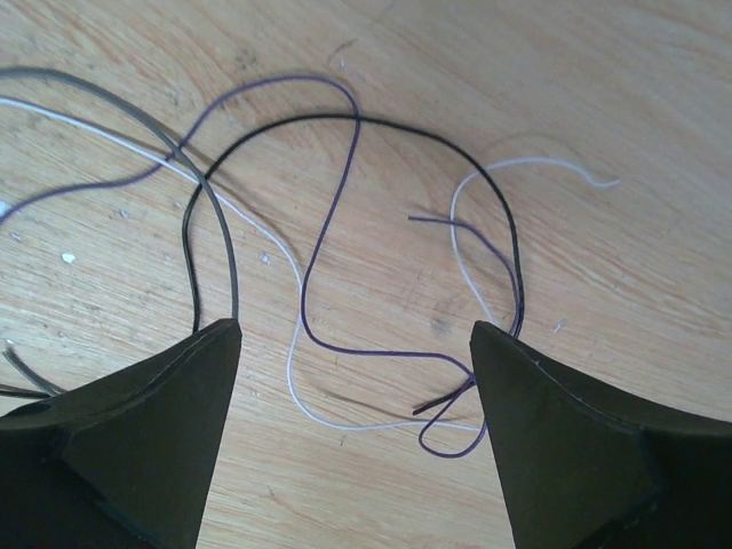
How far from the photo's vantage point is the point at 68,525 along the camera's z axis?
6.6cm

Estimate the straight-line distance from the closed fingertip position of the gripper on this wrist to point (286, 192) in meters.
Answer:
0.097

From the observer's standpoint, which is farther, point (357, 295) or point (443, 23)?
point (357, 295)

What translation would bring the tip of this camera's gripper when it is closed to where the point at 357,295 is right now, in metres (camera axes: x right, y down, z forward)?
(0.000, -0.008, 0.091)

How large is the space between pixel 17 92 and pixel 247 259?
0.118m

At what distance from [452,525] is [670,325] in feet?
0.636

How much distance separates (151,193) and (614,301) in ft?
0.855

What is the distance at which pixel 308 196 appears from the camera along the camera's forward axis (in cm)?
22.0

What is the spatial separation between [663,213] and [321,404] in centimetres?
22.3

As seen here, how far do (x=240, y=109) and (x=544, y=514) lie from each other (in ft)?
0.631

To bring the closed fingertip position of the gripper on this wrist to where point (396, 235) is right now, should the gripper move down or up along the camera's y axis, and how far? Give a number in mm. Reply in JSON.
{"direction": "up", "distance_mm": 40}

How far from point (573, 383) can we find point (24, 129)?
0.233 metres

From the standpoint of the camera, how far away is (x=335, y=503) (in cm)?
28.4

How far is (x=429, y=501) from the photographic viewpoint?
11.59 inches

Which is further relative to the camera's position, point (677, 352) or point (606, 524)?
point (677, 352)

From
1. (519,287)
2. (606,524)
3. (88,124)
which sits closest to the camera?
(606,524)

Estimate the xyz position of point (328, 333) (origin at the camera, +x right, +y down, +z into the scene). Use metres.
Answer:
(-0.022, 0.030, 0.245)

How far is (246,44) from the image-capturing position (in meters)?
0.195

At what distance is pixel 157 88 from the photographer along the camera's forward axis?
195 mm

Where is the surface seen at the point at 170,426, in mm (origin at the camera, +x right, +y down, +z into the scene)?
(-42, 32, 95)

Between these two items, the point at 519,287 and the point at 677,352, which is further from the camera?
the point at 677,352

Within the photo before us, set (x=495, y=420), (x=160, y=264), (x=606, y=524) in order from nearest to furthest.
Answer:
(x=606, y=524) < (x=495, y=420) < (x=160, y=264)

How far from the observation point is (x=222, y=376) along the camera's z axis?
129 millimetres

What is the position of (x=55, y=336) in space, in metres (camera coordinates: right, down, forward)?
(-0.157, 0.030, 0.223)

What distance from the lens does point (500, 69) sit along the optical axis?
0.214 metres

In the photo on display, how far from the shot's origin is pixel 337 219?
226 millimetres

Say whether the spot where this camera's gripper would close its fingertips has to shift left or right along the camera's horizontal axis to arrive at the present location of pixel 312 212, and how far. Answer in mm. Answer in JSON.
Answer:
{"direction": "left", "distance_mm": 22}
